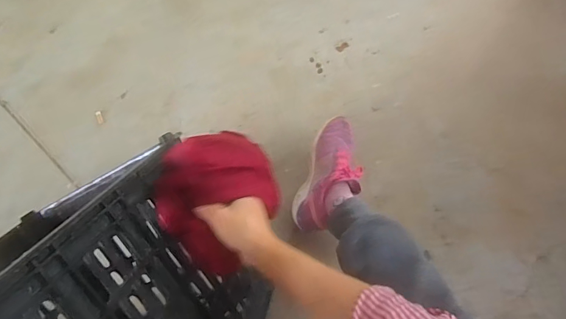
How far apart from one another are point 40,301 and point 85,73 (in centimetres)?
86.1

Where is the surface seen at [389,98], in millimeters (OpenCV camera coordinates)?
(250, -142, 979)

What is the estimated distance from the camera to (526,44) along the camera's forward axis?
1.005 meters

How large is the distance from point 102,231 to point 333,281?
236 millimetres

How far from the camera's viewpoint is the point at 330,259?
79.1 centimetres

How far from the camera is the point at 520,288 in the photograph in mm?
778

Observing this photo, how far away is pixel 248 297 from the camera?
60.5 centimetres

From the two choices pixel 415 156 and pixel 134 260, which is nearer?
pixel 134 260

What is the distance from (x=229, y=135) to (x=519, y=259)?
0.632 meters

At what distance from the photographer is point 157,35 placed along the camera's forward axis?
1102 mm

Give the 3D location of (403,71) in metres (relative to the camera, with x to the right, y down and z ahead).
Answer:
(0.292, -0.213, 1.010)

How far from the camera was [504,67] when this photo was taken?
1006 mm

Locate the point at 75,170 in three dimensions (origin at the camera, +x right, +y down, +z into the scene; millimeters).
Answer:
(-477, 26, 956)

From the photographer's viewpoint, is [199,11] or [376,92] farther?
[199,11]

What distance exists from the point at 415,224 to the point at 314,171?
23.5 cm

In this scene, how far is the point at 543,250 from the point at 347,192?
396 millimetres

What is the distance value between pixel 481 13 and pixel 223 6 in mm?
672

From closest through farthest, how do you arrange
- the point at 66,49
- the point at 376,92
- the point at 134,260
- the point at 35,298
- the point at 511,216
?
the point at 35,298 < the point at 134,260 < the point at 511,216 < the point at 376,92 < the point at 66,49

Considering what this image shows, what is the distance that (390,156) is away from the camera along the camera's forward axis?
0.909 m

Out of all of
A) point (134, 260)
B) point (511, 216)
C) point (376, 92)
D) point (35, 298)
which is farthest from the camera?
point (376, 92)

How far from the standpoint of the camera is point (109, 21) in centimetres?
113.3

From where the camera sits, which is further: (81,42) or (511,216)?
(81,42)

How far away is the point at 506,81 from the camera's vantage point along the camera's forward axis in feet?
3.272
